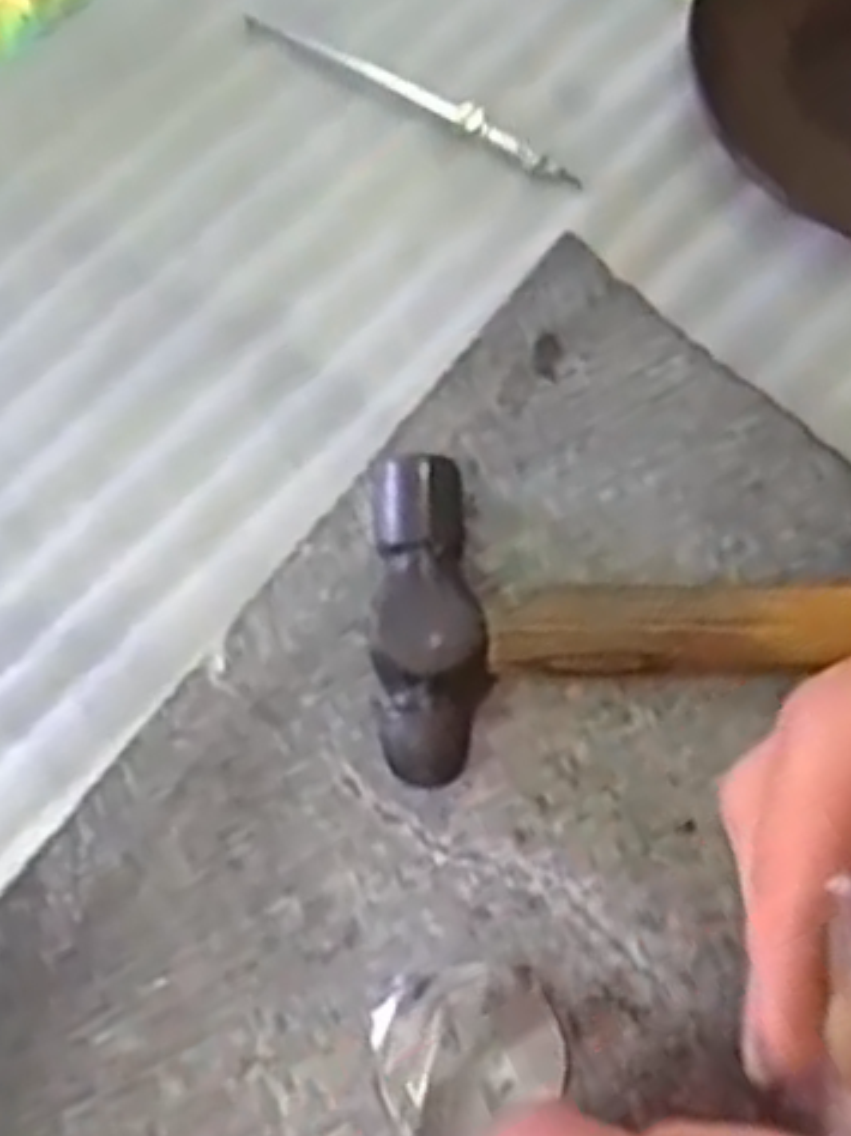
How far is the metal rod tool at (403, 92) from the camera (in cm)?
39.3
